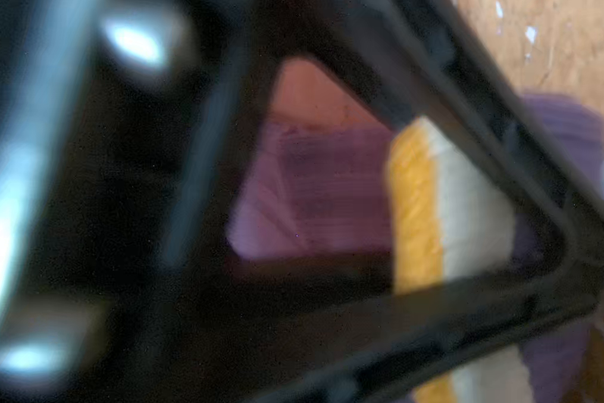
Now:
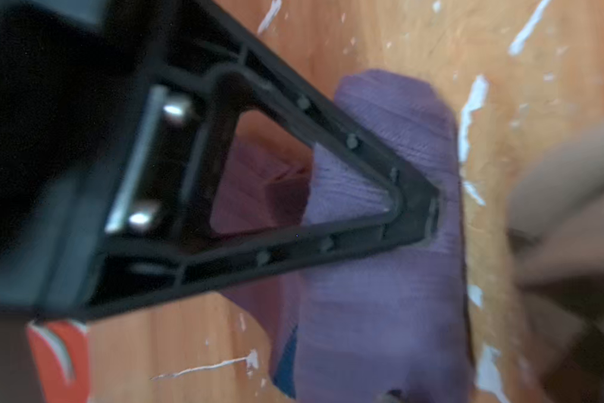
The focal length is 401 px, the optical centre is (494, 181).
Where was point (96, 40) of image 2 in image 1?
moved
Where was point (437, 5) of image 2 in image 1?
[531, 34]
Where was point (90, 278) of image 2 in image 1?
moved
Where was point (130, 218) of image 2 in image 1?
moved
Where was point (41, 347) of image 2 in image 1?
hidden
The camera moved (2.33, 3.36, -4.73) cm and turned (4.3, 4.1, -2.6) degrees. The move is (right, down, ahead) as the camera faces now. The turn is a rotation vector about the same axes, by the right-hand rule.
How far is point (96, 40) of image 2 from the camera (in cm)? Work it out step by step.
In image 1: it moved, so can't triangulate
Depth by eye ≈ 6.7 cm
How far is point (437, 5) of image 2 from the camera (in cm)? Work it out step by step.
In image 1: (531, 34)
Lens distortion: small, but non-square pixels can throw off triangulation
Depth by eye ≈ 14.0 cm
